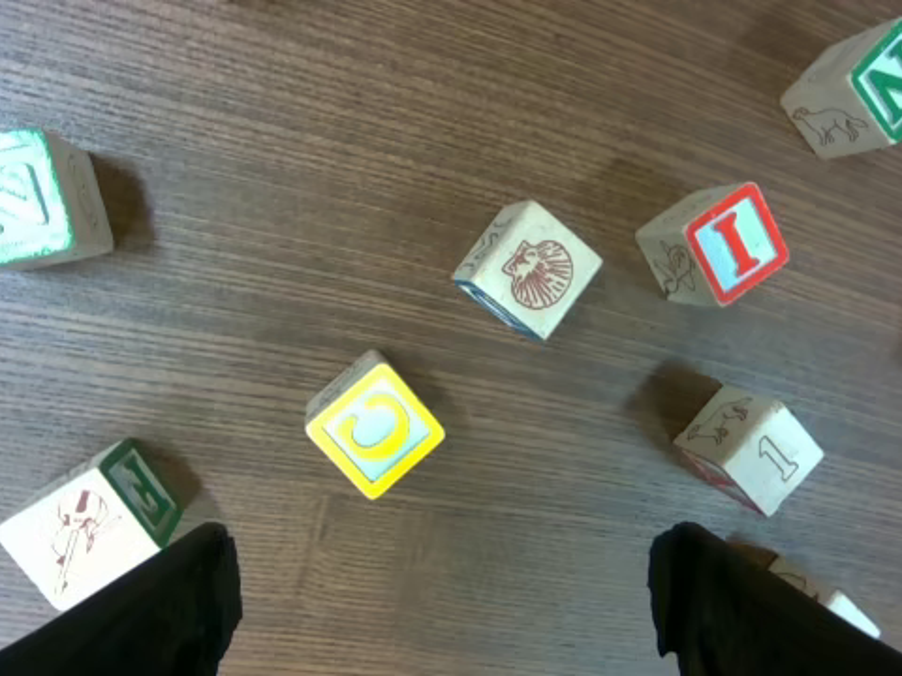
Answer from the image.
- fingertips to the small wooden cube at (711, 243): Right by 8cm, up by 2cm, forward by 11cm
- Euclidean distance to the green-faced cube at (870, 87) from fingertips: 20cm
- the yellow cube at (373, 429) left-right relation to gripper: Left
